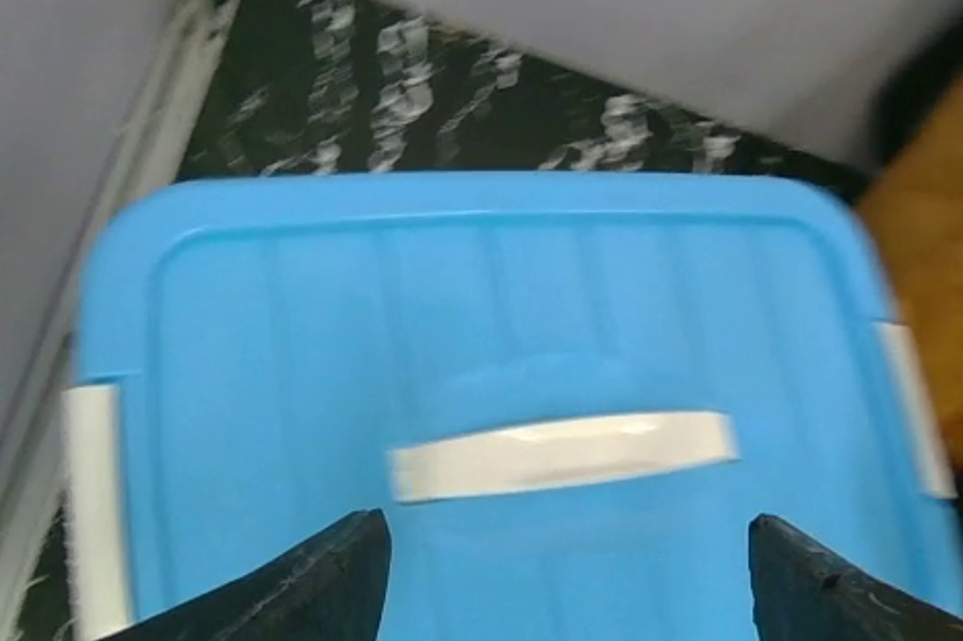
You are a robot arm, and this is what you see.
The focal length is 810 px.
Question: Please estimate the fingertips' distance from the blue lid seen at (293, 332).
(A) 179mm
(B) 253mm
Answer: A

